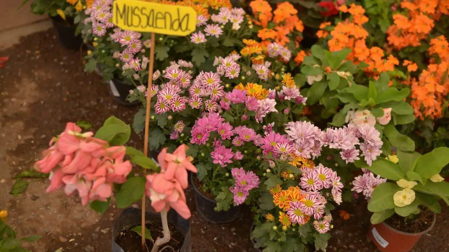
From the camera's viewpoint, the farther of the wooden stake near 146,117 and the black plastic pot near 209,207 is the black plastic pot.
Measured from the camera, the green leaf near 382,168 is 1.21 m away.
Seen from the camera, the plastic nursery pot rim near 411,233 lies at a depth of 1.25 m.
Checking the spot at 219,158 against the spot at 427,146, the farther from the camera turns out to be the spot at 427,146.
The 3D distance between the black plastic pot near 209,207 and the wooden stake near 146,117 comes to 0.46 m.
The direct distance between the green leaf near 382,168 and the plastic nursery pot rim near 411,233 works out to 0.18 m.
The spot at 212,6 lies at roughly 1.43 m from the camera.
